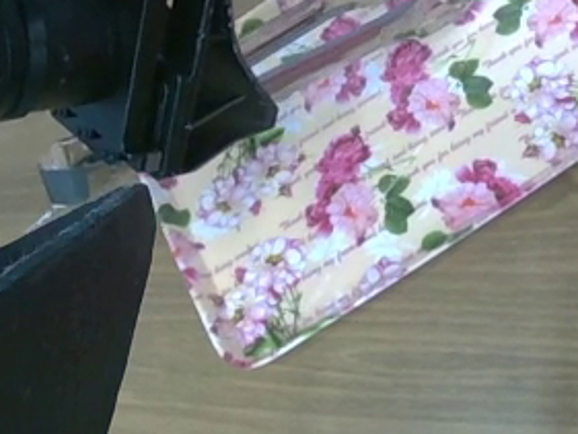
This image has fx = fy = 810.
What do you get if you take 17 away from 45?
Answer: Taking 17 away from 45 leaves 28.
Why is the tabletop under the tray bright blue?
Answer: It isn't blue; it's brown with a wood-grain look.
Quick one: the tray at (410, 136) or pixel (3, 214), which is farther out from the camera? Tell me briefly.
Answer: Pixel (3, 214).
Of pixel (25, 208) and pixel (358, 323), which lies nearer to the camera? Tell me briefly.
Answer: Closer: pixel (358, 323)
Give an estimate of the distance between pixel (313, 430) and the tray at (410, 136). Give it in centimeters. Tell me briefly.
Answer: The distance is about 17.5 cm.
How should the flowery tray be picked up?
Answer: Grip it by its rim and keep it level.
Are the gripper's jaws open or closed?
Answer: The gripper's jaws are open.
